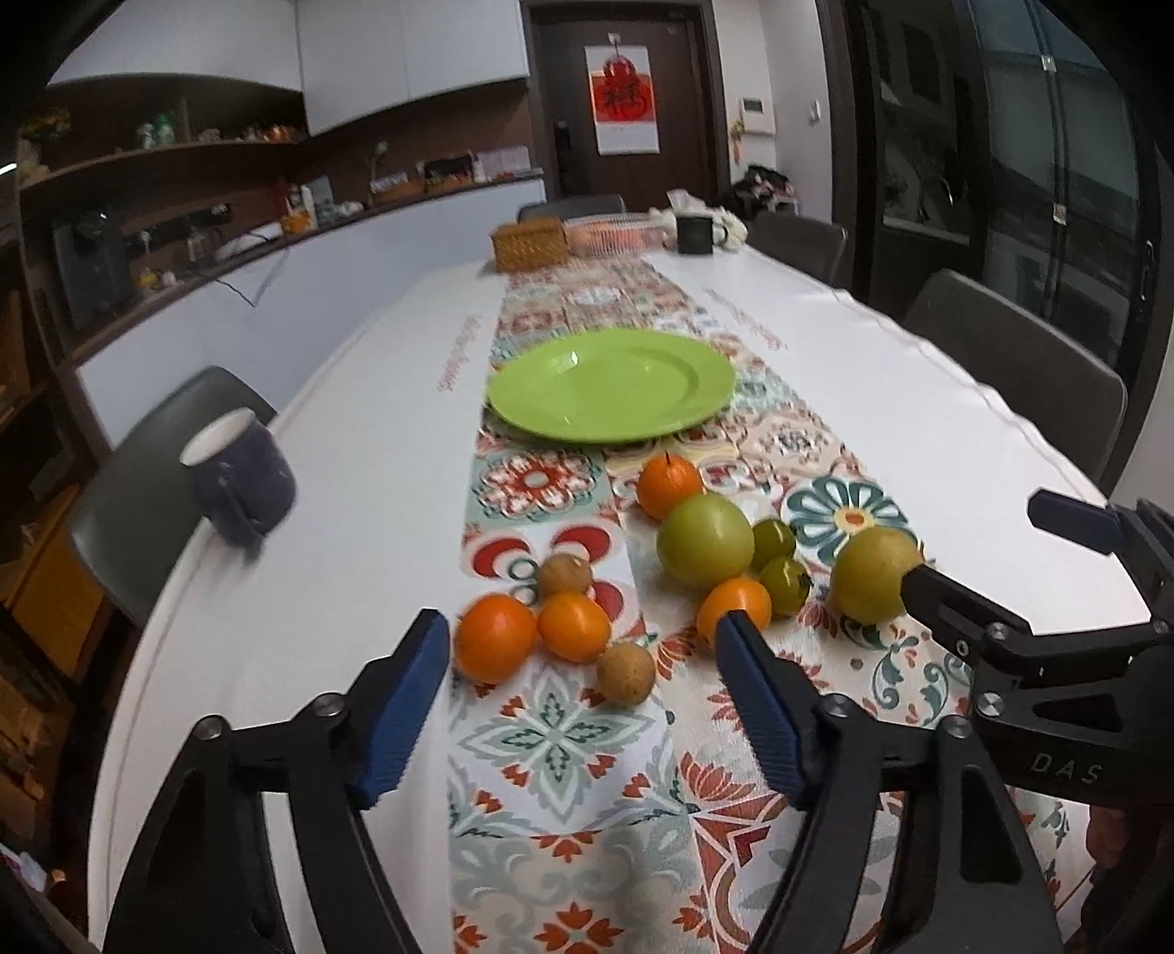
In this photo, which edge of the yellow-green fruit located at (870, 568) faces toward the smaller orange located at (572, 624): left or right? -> left
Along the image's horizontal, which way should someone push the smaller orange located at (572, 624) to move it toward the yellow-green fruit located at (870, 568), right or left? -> right
